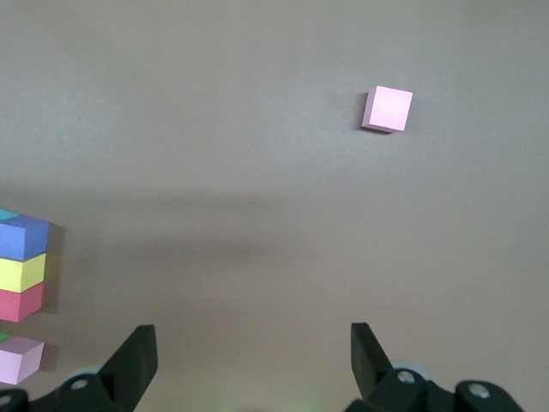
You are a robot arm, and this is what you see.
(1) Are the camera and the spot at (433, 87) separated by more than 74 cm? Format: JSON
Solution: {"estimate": false}
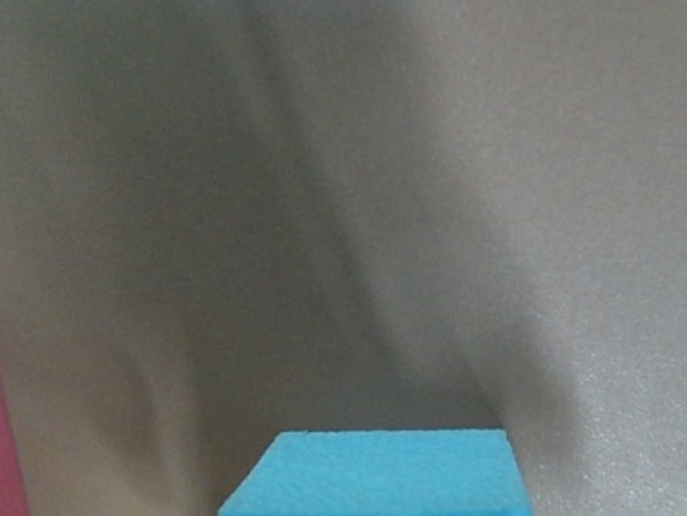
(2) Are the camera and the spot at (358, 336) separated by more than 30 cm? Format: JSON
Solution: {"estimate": false}
